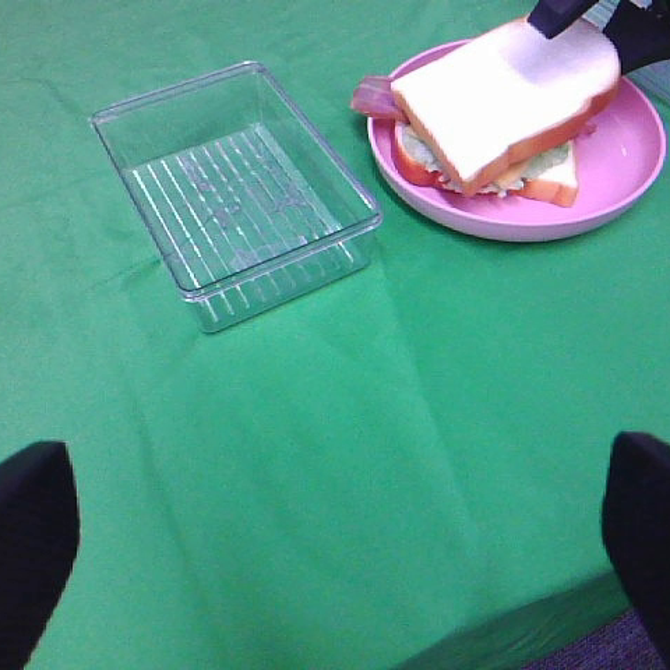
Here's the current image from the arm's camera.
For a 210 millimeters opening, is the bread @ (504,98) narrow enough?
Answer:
yes
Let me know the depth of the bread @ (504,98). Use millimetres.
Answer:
about 466 millimeters
